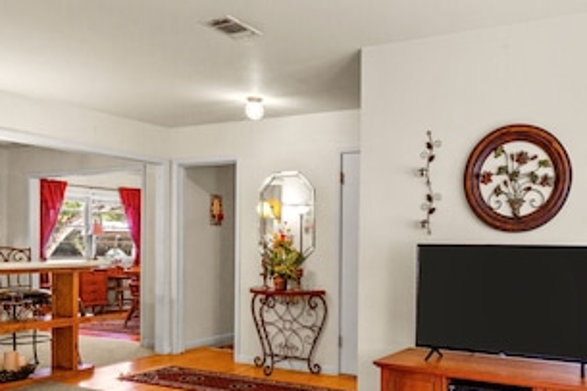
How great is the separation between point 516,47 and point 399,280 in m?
1.50

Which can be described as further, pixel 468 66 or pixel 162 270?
pixel 162 270

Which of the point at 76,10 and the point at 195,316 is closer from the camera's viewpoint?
the point at 76,10

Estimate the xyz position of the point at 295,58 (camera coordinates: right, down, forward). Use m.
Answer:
(0.04, -0.89, 4.00)

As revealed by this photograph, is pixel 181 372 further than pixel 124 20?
Yes

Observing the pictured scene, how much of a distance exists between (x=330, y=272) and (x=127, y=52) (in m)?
2.48

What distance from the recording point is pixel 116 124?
608 centimetres

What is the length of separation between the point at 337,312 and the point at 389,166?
214 centimetres

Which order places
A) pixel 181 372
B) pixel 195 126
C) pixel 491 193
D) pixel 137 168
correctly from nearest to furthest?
pixel 491 193 < pixel 181 372 < pixel 195 126 < pixel 137 168

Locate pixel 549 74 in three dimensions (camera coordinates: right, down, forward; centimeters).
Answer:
(140, -66, 303)

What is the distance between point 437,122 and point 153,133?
3.82 m

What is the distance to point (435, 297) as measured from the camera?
2.95 metres

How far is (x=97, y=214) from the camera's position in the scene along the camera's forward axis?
1046 cm

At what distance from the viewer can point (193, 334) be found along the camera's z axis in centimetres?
655

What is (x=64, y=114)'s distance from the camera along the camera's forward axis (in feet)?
18.6

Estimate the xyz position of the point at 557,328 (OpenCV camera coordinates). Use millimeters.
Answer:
(1267, 636, 2555)

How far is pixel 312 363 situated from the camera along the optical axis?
5344mm

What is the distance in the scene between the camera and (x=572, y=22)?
9.81 feet

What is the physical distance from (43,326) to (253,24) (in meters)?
3.47

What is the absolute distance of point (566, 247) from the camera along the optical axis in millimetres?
2599

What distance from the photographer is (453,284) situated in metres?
2.91

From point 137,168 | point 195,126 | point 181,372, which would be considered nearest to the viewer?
point 181,372

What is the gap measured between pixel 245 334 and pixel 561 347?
385cm
